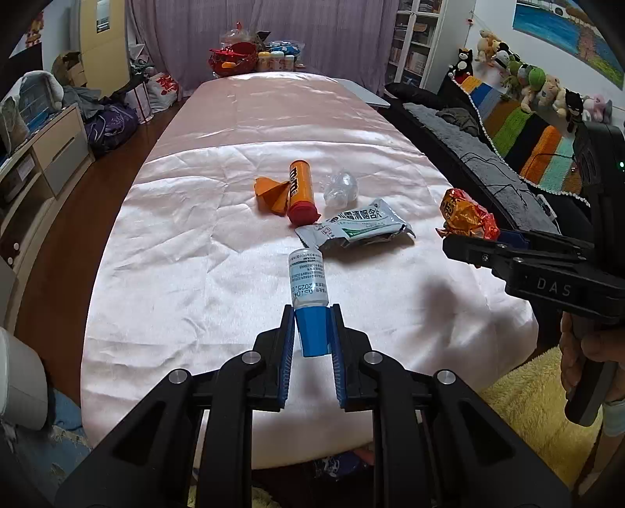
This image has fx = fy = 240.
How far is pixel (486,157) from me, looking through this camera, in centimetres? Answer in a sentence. Looking through the camera, pixel (486,157) is about 96.8 cm away.
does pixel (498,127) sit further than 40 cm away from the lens Yes.
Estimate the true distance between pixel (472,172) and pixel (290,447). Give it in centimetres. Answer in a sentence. distance from pixel (472,172) to pixel (290,447) is roughly 117.1 cm
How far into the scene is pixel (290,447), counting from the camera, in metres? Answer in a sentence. In this image, the depth of pixel (290,447) is roughly 0.134 m.
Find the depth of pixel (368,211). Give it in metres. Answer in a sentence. The distance from the camera to pixel (368,211) is 0.255 m.
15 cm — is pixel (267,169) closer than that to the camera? No.
